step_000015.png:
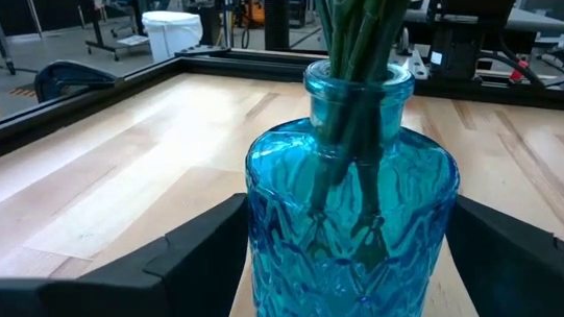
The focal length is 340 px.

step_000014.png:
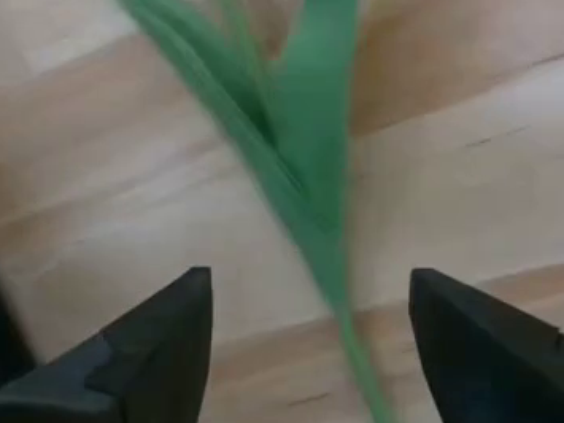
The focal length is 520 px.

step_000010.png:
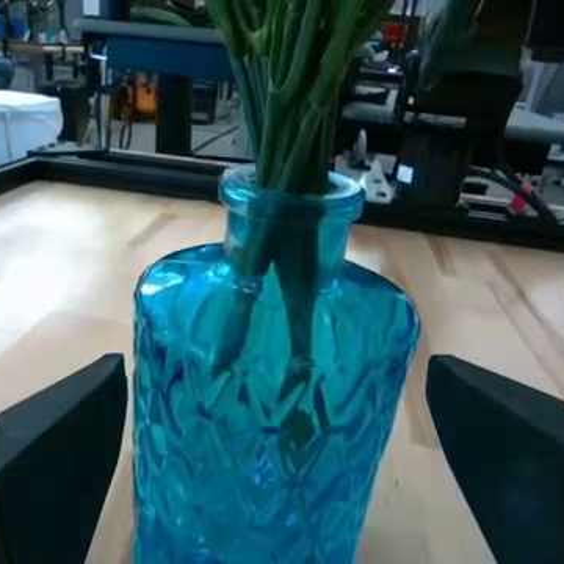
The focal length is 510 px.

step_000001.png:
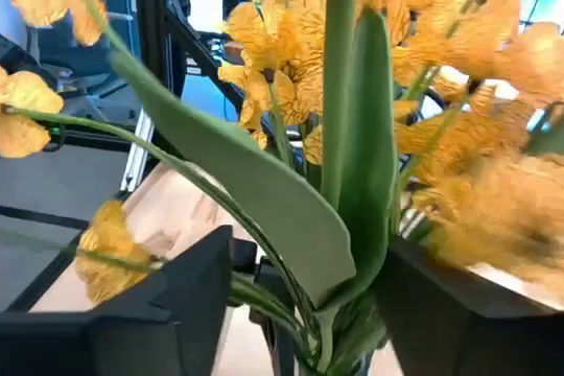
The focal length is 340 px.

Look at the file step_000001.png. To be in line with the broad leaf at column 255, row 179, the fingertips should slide 0.5 inches left.
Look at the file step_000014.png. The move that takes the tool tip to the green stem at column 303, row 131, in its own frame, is 0.1 inches left, 1.1 inches up and 0.8 inches forward.
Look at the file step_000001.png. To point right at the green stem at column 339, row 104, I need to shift 0.1 inches right and 1.8 inches up.
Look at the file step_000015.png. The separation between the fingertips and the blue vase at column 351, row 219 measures 1.0 inches.
